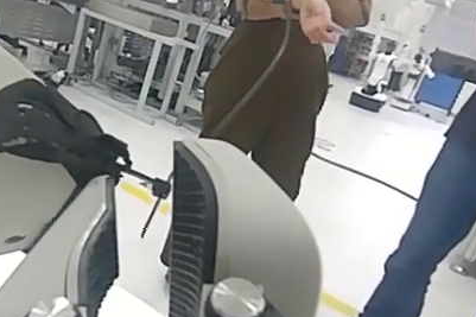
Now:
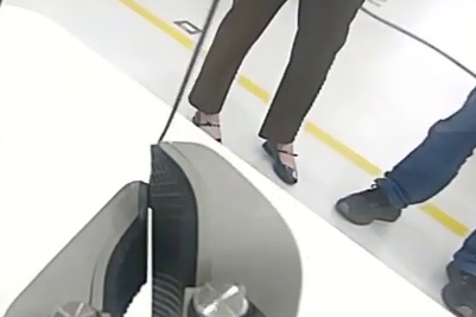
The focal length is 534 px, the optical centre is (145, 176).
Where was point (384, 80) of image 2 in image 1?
[345, 217]
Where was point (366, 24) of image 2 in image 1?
[318, 168]
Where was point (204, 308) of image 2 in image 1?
moved
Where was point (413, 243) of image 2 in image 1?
out of view
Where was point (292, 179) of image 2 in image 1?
out of view
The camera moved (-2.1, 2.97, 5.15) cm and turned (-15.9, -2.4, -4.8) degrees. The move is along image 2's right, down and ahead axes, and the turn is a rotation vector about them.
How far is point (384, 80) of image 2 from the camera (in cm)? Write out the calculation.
Same point in image 1: (345, 217)
Lens distortion: small
Corrected for the turn = (345, 217) rotated by (15.9, 2.4, 4.8) degrees = (376, 85)
Disparity in x = 376 - 384 = -8 px, too small to triangulate
Depth ≈ 295.6 cm
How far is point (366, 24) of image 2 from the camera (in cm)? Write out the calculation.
Same point in image 1: (318, 168)
Lens distortion: small
Corrected for the turn = (318, 168) rotated by (15.9, 2.4, 4.8) degrees = (357, 31)
Disparity in x = 357 - 366 = -9 px, too small to triangulate
Depth ≈ 372.8 cm
